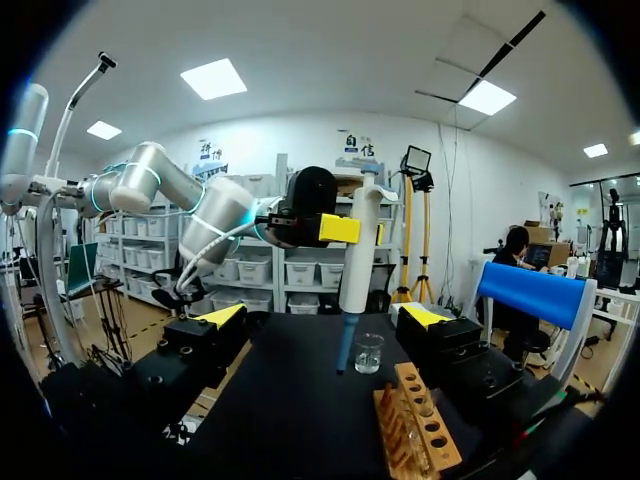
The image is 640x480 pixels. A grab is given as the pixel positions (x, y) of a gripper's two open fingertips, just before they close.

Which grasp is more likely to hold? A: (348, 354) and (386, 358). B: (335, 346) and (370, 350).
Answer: A

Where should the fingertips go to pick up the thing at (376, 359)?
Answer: [[351, 350], [386, 353]]

